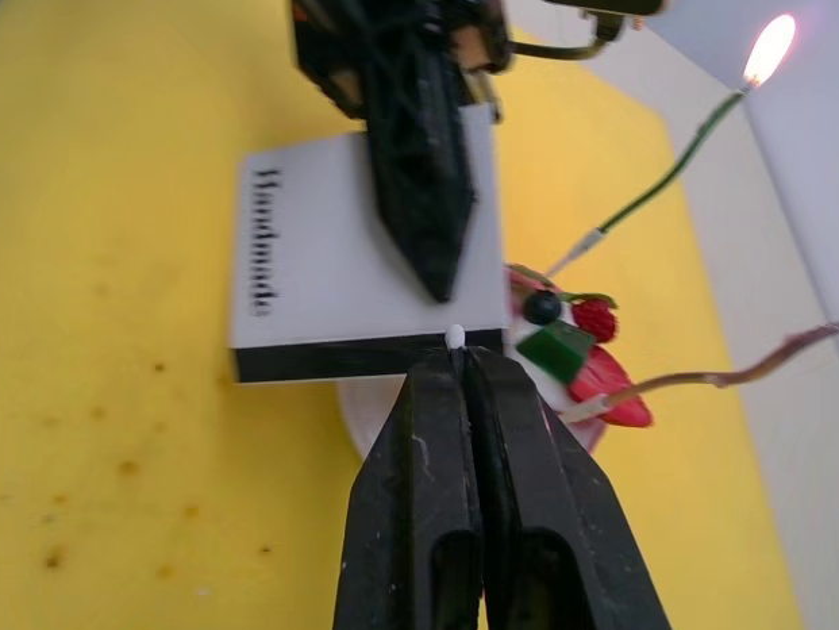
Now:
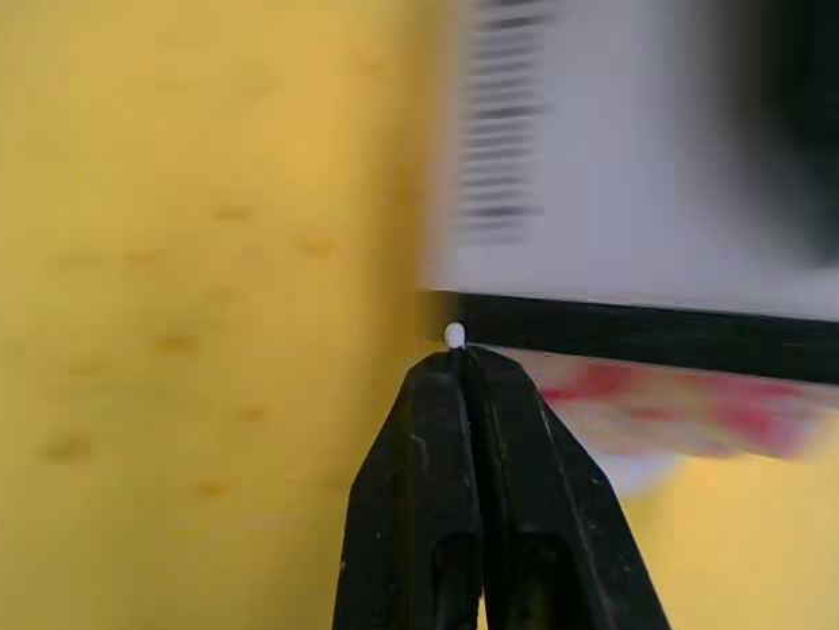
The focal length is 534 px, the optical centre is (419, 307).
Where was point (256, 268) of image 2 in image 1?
[130, 377]
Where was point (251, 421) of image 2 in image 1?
[139, 496]
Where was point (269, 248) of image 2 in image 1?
[140, 360]
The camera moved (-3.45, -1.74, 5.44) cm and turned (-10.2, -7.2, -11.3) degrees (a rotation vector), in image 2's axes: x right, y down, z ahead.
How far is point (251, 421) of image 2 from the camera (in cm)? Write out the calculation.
Match in image 1: (139, 496)
Lens distortion: small
Without the rotation = (139, 496) rotated by (10.2, 7.2, 11.3) degrees = (208, 341)
Shift in y = 341 - 421 = -80 px
Pixels from centre = 341 - 307 = 34 px
Depth = (focal length * move down - pixels from centre * move ahead) / shift = (534 * (-1.74) - 34 * 5.44) / (-80) = (-929.16 - 184.96) / (-80) = -1114.12 / (-80) = 13.9 cm
